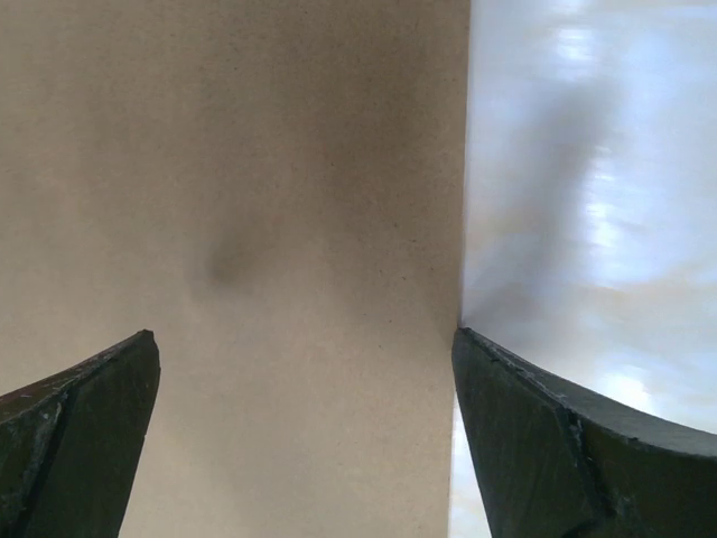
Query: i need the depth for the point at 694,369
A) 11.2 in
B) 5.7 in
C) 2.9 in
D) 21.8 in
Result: B) 5.7 in
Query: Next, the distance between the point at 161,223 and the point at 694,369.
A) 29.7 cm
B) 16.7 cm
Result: B) 16.7 cm
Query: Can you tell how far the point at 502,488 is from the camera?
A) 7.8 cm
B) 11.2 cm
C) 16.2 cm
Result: B) 11.2 cm
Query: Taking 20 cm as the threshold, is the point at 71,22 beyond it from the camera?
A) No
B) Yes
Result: A) No
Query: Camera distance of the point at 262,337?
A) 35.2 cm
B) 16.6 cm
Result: B) 16.6 cm
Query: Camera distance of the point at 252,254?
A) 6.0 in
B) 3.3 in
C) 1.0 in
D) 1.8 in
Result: A) 6.0 in
